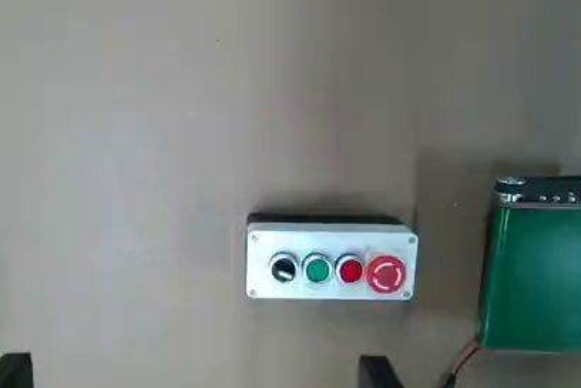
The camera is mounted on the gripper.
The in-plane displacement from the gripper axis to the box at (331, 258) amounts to 10 centimeters right and 7 centimeters down.
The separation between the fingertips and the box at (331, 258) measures 41 centimeters.
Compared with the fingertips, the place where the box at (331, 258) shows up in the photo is higher.
